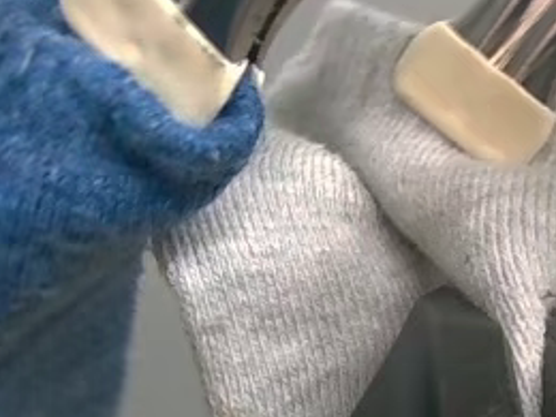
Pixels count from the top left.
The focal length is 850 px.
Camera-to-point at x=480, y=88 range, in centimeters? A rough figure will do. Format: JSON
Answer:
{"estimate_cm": 10}
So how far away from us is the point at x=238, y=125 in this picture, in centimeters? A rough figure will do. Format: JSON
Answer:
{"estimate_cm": 8}
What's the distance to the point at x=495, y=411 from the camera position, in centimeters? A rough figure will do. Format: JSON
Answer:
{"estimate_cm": 7}
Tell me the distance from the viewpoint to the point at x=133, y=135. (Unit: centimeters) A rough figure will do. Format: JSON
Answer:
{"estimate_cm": 8}
